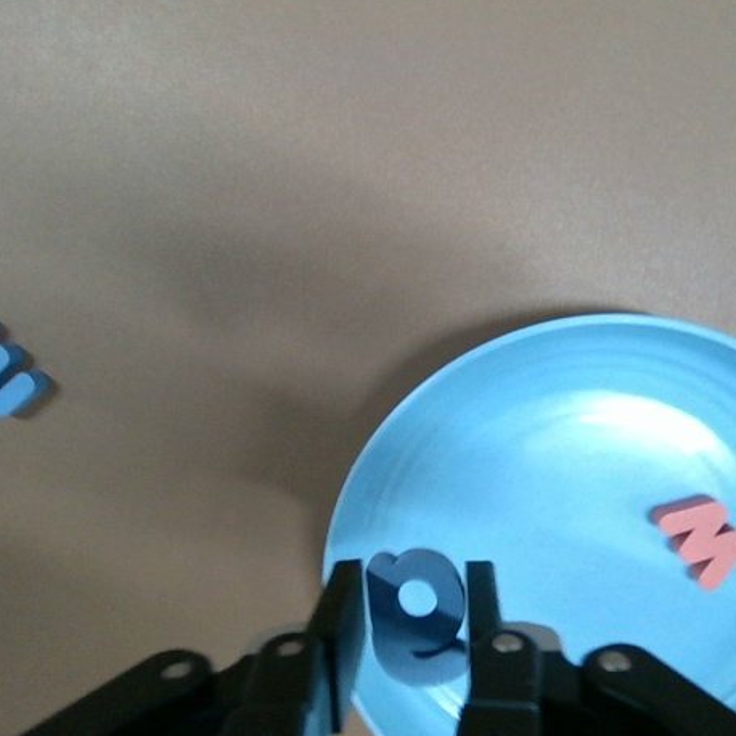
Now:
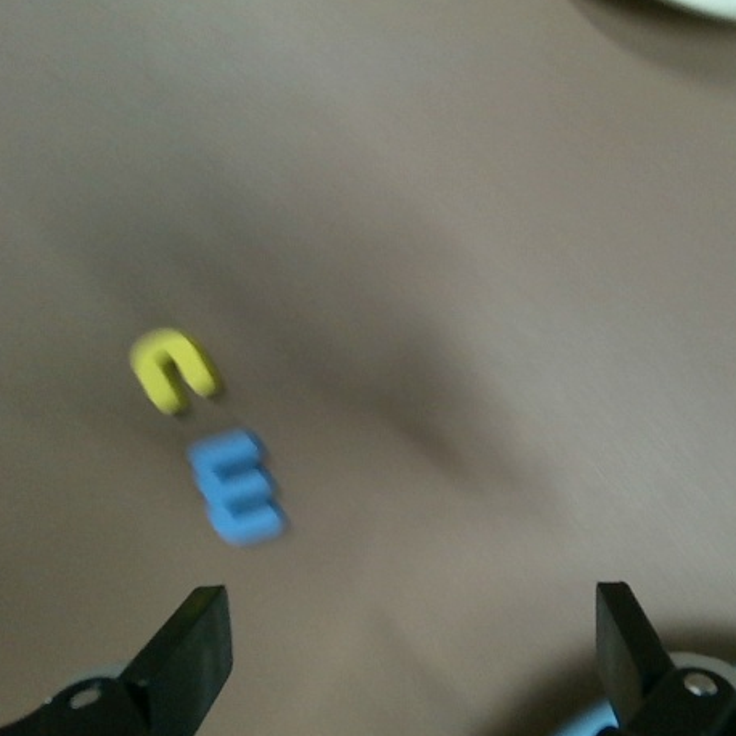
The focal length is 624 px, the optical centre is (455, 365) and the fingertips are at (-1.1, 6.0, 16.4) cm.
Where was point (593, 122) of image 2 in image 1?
out of view
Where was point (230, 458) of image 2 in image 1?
out of view
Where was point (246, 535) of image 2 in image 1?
[10, 403]
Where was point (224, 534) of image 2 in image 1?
out of view
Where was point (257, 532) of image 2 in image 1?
[20, 397]
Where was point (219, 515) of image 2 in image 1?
out of view
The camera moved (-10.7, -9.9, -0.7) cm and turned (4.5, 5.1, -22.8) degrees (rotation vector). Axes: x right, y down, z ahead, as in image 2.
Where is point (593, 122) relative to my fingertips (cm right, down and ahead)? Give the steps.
Same point in image 1: out of view, so can't triangulate
Estimated depth ≈ 22.5 cm
Right of the camera = (x - centre x) × depth / focal length = (593 - 455) × 22.5 / 624 = 5.0 cm
Down from the camera = (y - centre y) × depth / focal length = (122 - 365) × 22.5 / 624 = -8.8 cm
Offset = (right, down, depth) - fingertips = (5.0, -8.8, 22.5) - (-1.1, 6.0, 16.4) = (6.1, -14.8, 6.1) cm
Would closing now pinch that exact spot? no
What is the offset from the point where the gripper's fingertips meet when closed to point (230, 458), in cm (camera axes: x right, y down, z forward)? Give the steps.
Same point in image 1: out of view, so can't triangulate
Estimated depth ≈ 22.2 cm
Right of the camera = (x - centre x) × depth / focal length = (230 - 455) × 22.2 / 624 = -8.0 cm
Down from the camera = (y - centre y) × depth / focal length = (458 - 365) × 22.2 / 624 = 3.3 cm
Offset = (right, down, depth) - fingertips = (-8.0, 3.3, 22.2) - (-1.1, 6.0, 16.4) = (-6.9, -2.7, 5.8) cm
Would closing now pinch that exact spot? no
